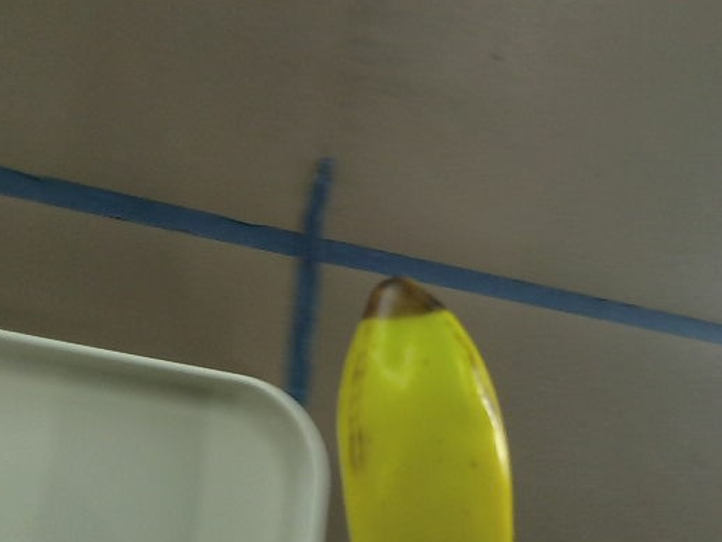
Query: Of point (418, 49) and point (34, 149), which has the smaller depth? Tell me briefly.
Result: Between point (418, 49) and point (34, 149), the one closer to the camera is point (34, 149).
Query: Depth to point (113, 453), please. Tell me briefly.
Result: Looking through the camera, point (113, 453) is about 22 centimeters away.
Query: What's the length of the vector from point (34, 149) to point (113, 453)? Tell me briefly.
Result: Between point (34, 149) and point (113, 453), the distance is 11 centimeters.
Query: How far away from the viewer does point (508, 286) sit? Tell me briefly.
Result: The range from the camera to point (508, 286) is 28 centimeters.
